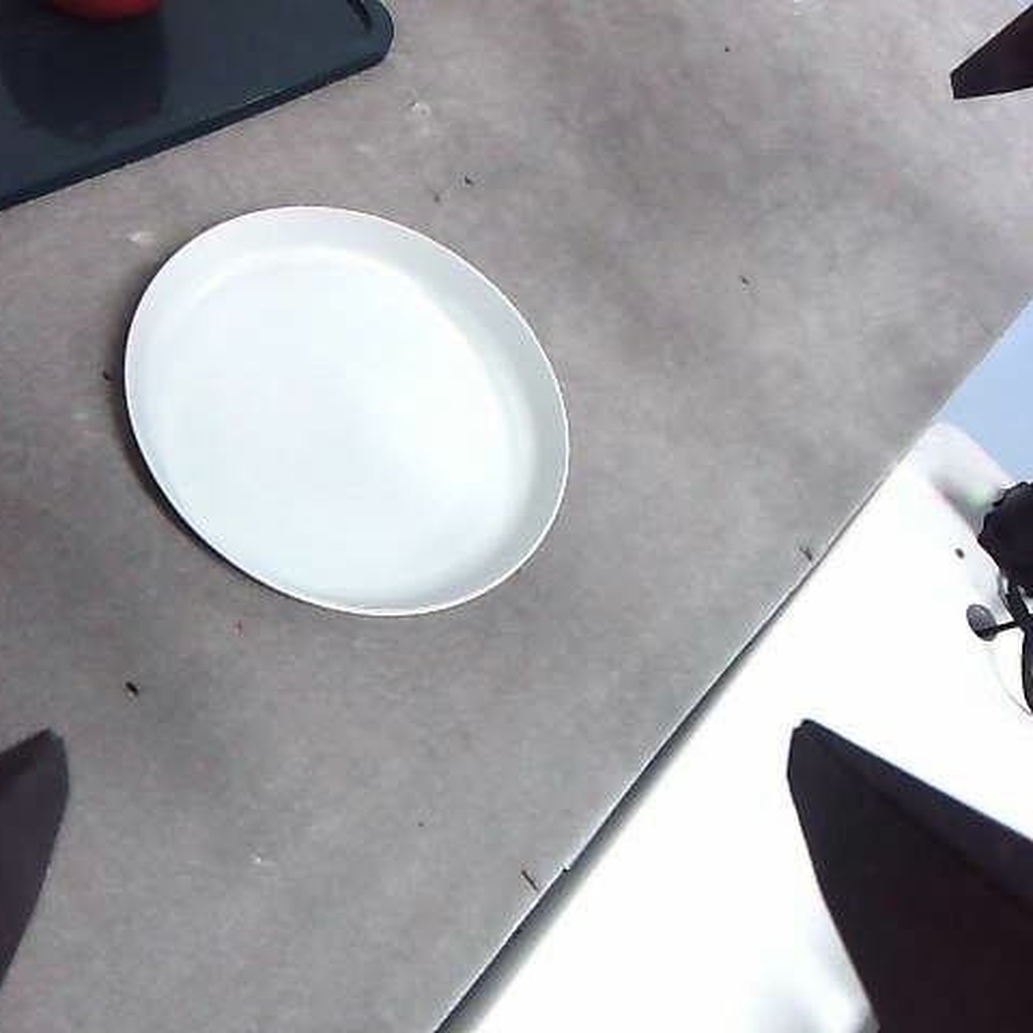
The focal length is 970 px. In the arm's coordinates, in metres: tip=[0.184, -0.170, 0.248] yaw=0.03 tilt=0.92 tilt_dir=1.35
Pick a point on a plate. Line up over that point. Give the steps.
Plate: pixel (349, 409)
Spot straight below the gripper: (211, 949)
Gap right in the picture ≈ 0.033 m
Gap up in the picture ≈ 0.207 m
Picture right, in the arm's axes = (cos(yaw), sin(yaw)) = (cos(0.03), sin(0.03)) = (1.000, 0.030)
Picture up, in the arm's axes = (-sin(yaw), cos(yaw)) = (-0.030, 1.000)
Move = gap right × picture right + gap up × picture up = 0.033 × (1.000, 0.030) + 0.207 × (-0.030, 1.000) = (0.027, 0.208) m
Target = tip + move = (0.184, -0.170) + (0.027, 0.208) = (0.211, 0.038) m
Distance to move = √(0.027² + 0.208²) = 0.210 m
Lined up already (within 0.02 m)? 0.210 ≥ 0.02, so no
